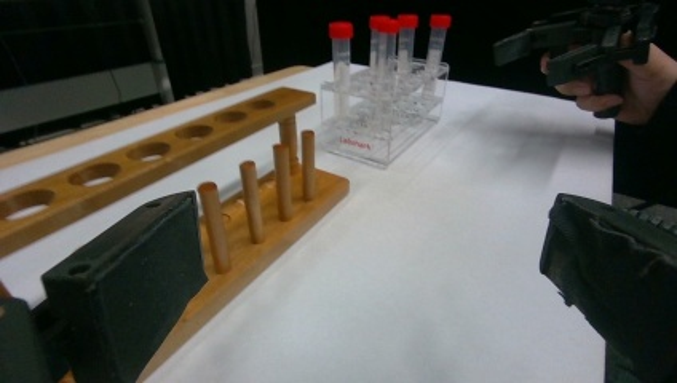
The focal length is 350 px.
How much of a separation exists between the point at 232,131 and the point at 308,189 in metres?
0.076

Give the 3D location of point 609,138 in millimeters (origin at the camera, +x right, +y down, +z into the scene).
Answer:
(322, -64, 409)

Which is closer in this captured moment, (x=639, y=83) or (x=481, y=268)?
(x=481, y=268)

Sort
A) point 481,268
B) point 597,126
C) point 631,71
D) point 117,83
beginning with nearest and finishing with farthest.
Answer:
point 481,268 < point 631,71 < point 597,126 < point 117,83

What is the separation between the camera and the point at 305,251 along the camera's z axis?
24.9cm

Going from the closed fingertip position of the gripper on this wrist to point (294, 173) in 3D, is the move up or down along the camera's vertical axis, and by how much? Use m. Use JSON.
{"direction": "up", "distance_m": 0.024}

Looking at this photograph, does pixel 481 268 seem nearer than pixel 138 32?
Yes

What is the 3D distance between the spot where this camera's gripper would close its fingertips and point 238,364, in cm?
12.0

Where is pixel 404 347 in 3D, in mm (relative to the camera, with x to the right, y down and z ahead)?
(35, 83, 186)

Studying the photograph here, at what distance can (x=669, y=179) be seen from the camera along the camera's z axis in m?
1.072

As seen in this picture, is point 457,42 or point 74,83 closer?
point 457,42

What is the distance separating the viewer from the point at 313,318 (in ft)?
0.659

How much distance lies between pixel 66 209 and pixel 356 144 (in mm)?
257

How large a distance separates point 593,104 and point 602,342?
296mm

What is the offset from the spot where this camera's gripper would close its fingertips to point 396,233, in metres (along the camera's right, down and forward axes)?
(0.035, 0.024, 0.151)

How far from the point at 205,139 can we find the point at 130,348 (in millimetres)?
158

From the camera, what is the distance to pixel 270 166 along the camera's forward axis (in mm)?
353

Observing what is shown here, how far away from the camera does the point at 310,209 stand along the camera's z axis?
0.870 feet

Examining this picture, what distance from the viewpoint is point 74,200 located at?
14.9 cm

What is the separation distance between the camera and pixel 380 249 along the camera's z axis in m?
0.250

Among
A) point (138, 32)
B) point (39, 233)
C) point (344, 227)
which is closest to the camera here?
point (39, 233)

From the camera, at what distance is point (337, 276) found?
22.8cm

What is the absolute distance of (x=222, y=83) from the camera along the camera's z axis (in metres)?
2.556

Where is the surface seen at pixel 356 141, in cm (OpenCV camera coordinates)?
(1.9, -5.2, 35.6)

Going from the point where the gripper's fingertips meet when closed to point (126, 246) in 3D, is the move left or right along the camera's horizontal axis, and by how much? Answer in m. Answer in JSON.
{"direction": "left", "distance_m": 0.047}

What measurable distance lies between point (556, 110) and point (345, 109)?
33.4 cm

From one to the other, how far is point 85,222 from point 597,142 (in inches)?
20.69
